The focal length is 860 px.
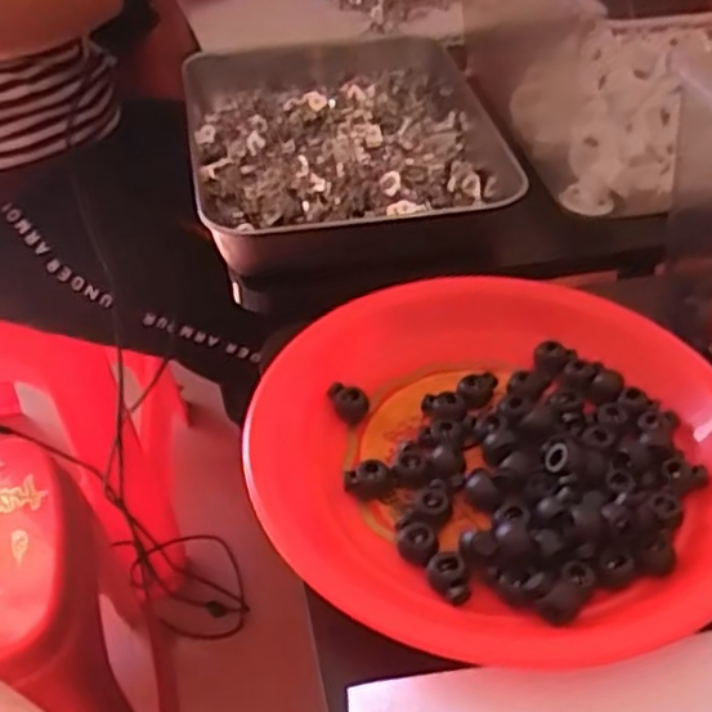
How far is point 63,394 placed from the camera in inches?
38.25

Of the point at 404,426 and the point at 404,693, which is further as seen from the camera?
the point at 404,426

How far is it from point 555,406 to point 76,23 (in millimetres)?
523

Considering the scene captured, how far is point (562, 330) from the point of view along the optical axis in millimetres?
458

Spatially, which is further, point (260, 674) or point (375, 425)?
point (260, 674)

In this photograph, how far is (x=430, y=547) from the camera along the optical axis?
0.361 metres

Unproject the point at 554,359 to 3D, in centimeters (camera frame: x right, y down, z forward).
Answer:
(10.4, 0.3, 45.2)

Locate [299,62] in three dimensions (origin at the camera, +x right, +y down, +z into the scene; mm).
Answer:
(-45, -228, 684)

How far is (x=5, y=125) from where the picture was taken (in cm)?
81.2

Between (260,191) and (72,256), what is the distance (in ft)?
1.320

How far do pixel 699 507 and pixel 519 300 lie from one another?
0.479ft

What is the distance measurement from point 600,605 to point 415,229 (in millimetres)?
245

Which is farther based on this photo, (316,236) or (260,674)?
(260,674)

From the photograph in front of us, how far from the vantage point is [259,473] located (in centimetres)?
38.4

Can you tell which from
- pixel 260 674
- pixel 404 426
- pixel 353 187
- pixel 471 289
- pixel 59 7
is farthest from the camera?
pixel 260 674

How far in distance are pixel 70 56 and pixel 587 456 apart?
2.263 ft

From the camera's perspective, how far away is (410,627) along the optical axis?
327 mm

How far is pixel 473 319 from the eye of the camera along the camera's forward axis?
0.467 meters

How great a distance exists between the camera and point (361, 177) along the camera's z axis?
1.787 feet

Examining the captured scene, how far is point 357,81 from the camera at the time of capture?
0.676 metres

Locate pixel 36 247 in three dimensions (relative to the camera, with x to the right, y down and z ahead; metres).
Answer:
(-0.315, -0.105, 0.851)

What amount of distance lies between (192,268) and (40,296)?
159 mm

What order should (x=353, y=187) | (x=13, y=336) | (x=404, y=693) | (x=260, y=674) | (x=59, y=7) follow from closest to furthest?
(x=404, y=693)
(x=353, y=187)
(x=59, y=7)
(x=13, y=336)
(x=260, y=674)
